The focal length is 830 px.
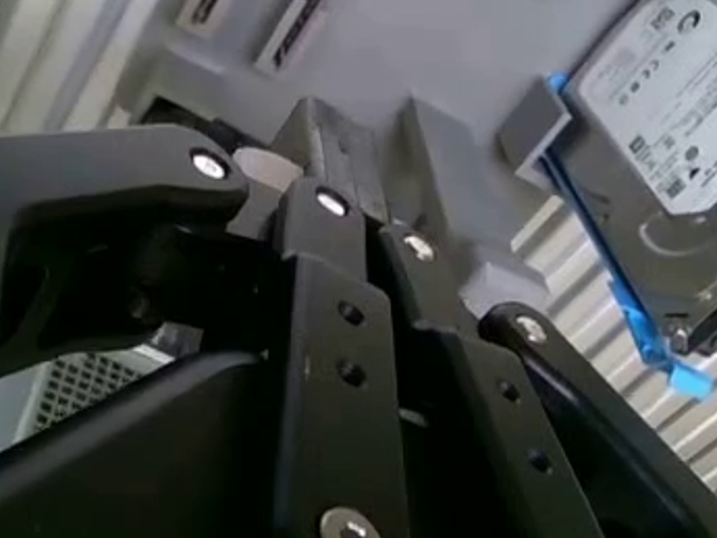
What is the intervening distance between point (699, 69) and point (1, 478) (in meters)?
0.287

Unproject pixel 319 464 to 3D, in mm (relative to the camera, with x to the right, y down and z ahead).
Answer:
(-4, 17, 72)

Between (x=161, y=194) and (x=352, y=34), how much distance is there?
0.868 feet

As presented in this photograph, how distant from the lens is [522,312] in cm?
12.7

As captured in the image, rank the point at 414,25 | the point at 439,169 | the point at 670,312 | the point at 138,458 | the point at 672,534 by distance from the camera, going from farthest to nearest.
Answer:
1. the point at 414,25
2. the point at 439,169
3. the point at 670,312
4. the point at 672,534
5. the point at 138,458

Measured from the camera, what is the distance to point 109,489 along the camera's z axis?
0.068m

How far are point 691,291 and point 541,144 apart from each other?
0.103 m

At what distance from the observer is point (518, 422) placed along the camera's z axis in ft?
0.304

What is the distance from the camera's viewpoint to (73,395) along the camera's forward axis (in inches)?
13.26

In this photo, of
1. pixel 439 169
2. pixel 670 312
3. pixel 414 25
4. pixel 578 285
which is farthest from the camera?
pixel 578 285

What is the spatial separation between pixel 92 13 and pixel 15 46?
0.128ft

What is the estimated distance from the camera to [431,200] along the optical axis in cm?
30.4

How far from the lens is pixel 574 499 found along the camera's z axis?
0.086m

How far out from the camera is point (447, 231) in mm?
282

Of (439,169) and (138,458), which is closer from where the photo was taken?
(138,458)

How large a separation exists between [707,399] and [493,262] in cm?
30.3

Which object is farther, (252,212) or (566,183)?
(566,183)

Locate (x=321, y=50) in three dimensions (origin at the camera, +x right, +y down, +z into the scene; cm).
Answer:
(-1.6, -9.4, 34.8)

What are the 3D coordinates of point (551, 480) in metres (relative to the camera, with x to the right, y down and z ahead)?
(0.019, 0.021, 0.087)

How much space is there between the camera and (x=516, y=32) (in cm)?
35.0

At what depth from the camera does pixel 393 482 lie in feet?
0.247

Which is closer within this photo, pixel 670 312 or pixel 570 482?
pixel 570 482

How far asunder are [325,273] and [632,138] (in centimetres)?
24.1
